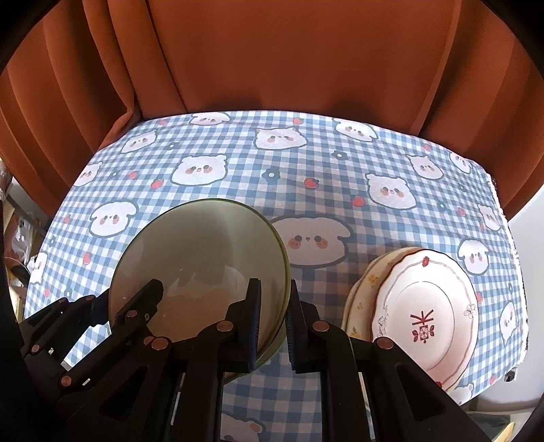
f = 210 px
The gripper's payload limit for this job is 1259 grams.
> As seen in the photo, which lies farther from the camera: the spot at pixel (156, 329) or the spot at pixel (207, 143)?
The spot at pixel (207, 143).
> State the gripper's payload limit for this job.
The payload limit is 1259 grams.
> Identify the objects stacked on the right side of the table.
Plates
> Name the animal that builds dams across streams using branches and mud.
Beaver
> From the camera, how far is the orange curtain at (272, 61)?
32.0 centimeters.
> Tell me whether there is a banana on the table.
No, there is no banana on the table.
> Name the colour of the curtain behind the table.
Reddish brown
